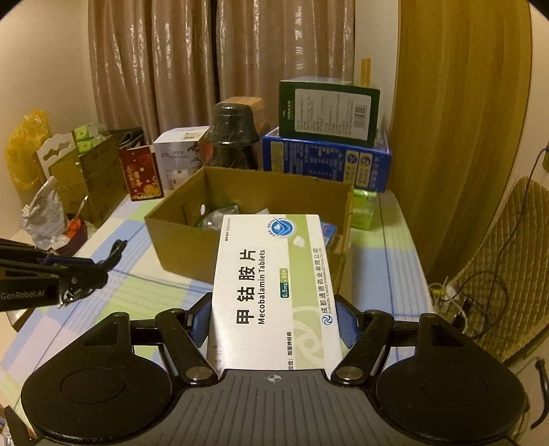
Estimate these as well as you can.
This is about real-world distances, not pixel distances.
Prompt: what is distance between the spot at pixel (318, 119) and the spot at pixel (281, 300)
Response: approximately 44.5cm

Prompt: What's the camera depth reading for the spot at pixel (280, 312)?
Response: approximately 12.2cm

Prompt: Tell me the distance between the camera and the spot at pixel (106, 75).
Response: approximately 132.4cm

